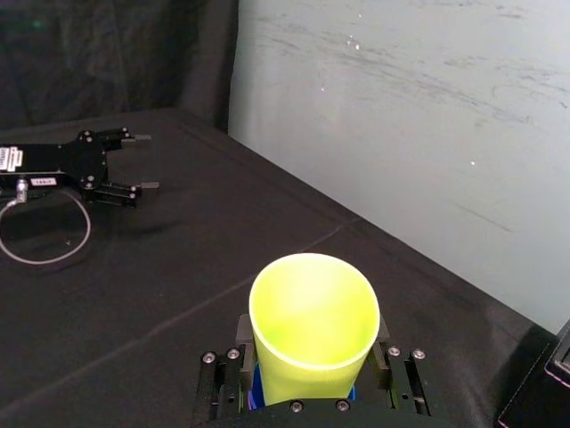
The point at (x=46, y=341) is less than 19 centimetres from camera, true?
Nope
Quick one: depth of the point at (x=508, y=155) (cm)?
Approximately 58.5 centimetres
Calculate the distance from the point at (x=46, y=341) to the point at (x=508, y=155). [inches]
Approximately 27.0 inches
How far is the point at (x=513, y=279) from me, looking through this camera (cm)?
Approximately 64.5 centimetres
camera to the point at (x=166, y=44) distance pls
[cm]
Approximately 80.6 centimetres
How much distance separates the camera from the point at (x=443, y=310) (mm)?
Approximately 391 millimetres
